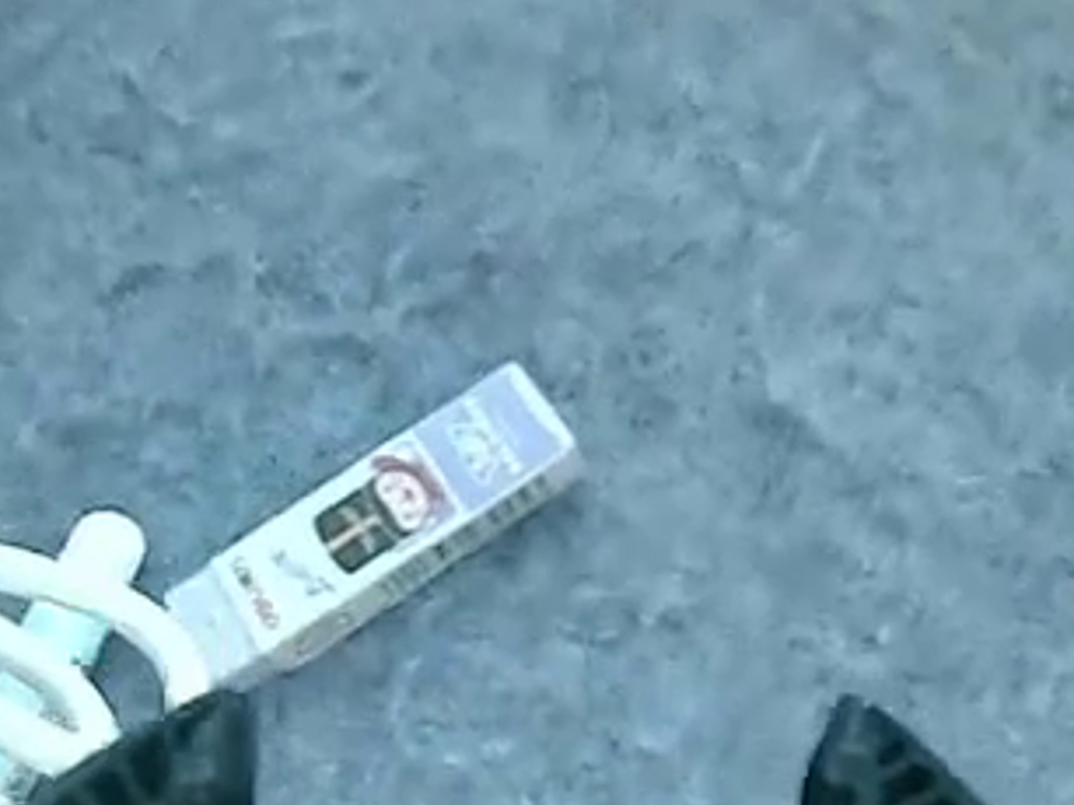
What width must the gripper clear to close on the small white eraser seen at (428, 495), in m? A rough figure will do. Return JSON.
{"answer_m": 0.02}
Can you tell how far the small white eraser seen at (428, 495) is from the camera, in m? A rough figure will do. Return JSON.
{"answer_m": 0.22}
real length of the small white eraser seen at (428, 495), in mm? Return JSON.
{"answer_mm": 59}
